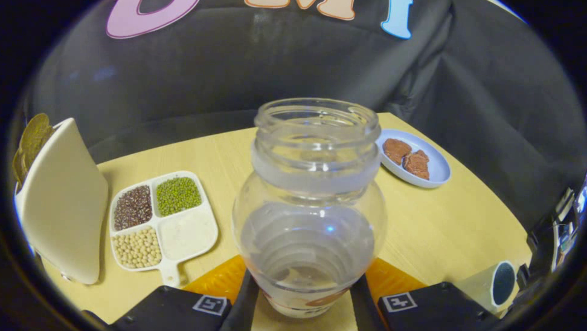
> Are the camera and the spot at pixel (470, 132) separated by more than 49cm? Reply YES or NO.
YES
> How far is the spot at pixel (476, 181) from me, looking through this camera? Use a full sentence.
The distance from the camera to the spot at pixel (476, 181) is 36.8cm.
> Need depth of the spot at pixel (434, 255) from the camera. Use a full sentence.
The spot at pixel (434, 255) is at a depth of 20.8cm.
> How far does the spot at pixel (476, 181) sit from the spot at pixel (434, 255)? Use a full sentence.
The Euclidean distance from the spot at pixel (434, 255) to the spot at pixel (476, 181) measures 35.3cm.
